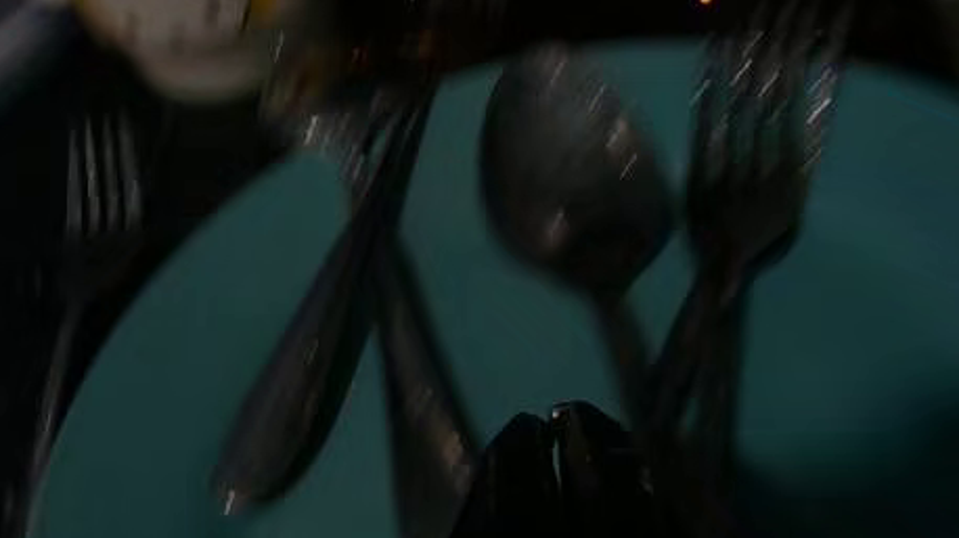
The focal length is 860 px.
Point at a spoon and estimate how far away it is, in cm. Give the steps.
Position in the image: (576, 195)
Opposite edges: (535, 265), (666, 186)
Size in the image = sqrt((666 - 535)^2 + (265 - 186)^2) = 153 px
Actual size ≈ 3.3 cm
Distance = focal length * actual size / size in the image = 860 * 3.3 / 153 = 18.5 cm
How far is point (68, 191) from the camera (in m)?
0.253
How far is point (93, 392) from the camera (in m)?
0.178
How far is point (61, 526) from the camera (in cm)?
16.0
